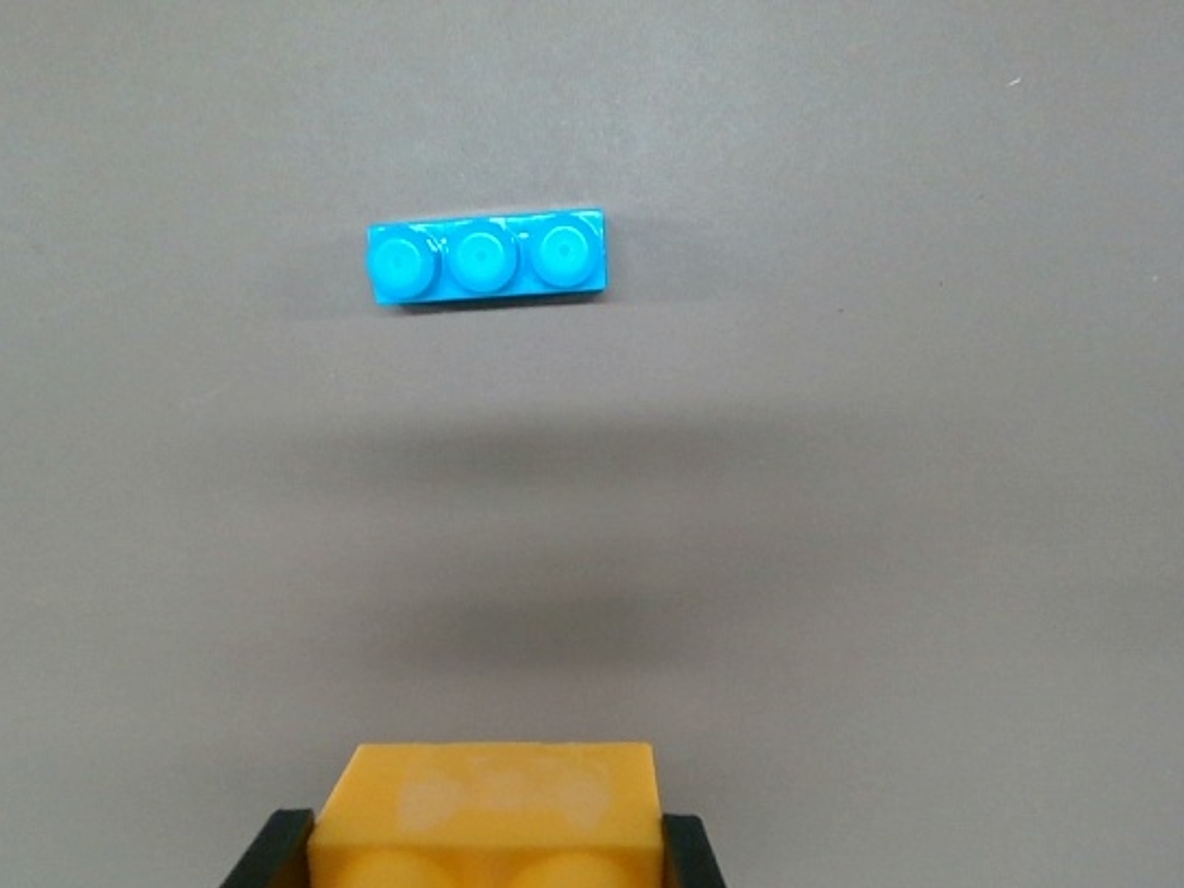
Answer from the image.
Once the picture is rotated 180 degrees, which would have the smaller top-origin y pixel value, the block seen at x=497, y=869 or the blue three-stud brick seen at x=516, y=255?
The block
Suppose a depth sensor's output is colored so far things are bright and near things are dark. Which of the blue three-stud brick seen at x=516, y=255 or the block seen at x=497, y=869 shows up brighter?
The blue three-stud brick
Scanning the photo from top to bottom, do you reach the blue three-stud brick seen at x=516, y=255 after the block seen at x=497, y=869?
No
